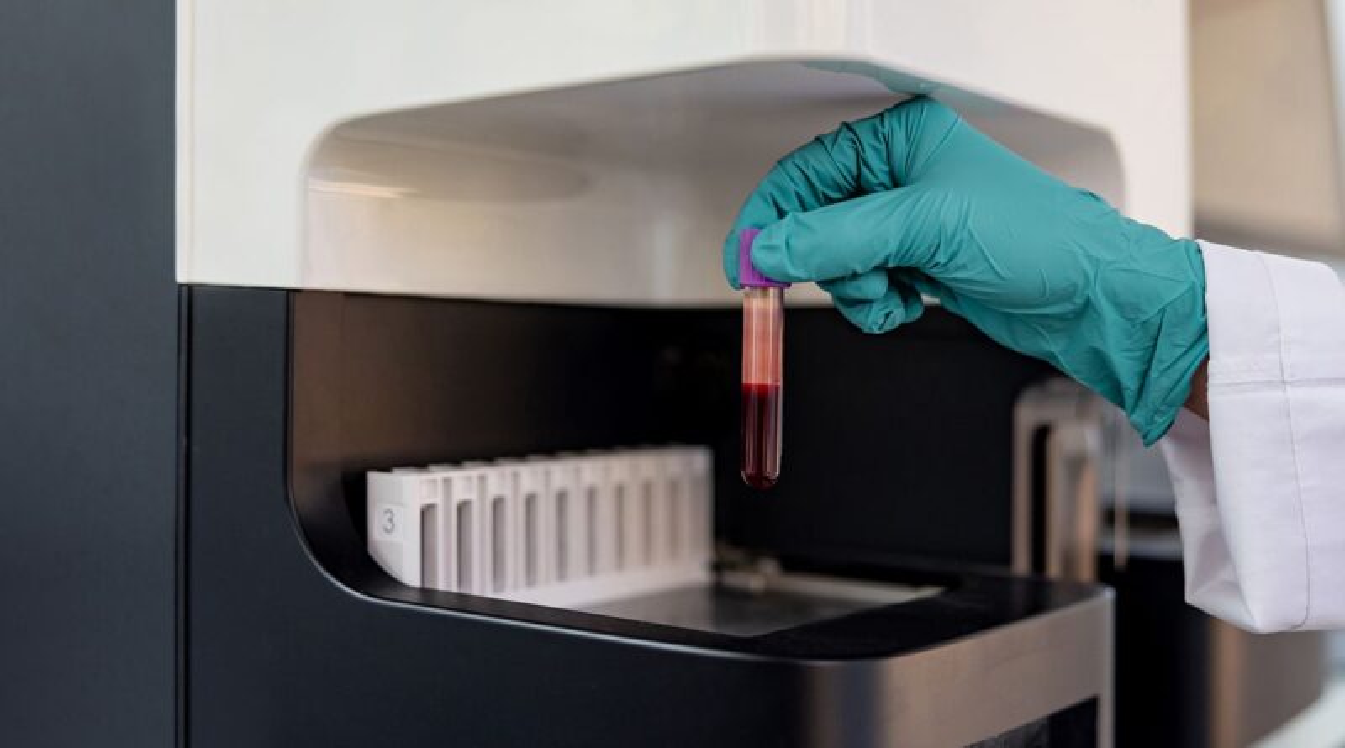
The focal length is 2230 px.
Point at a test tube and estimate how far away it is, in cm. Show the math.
Position in the image: (762, 370)
Edge pixels: (755, 229), (765, 488)
Apparent size = sqrt((765 - 755)^2 + (488 - 229)^2) = 259 px
Physical size: about 8.9 cm
Distance from the camera = focal length * physical size / apparent size = 2230 * 8.9 / 259 = 76.6 cm
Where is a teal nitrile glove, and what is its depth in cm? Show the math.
Position in the image: (984, 254)
Edge pixels: (772, 170), (1206, 342)
Apparent size = sqrt((1206 - 772)^2 + (342 - 170)^2) = 467 px
Physical size: about 16.2 cm
Distance from the camera = focal length * physical size / apparent size = 2230 * 16.2 / 467 = 77.4 cm
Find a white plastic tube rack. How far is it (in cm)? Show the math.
Position in the image: (548, 525)
Edge pixels: (370, 528), (710, 521)
Apparent size = sqrt((710 - 370)^2 + (528 - 521)^2) = 340 px
Physical size: about 13.9 cm
Distance from the camera = focal length * physical size / apparent size = 2230 * 13.9 / 340 = 91.2 cm
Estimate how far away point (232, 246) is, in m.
0.83
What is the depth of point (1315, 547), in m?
0.80
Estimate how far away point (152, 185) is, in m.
0.84
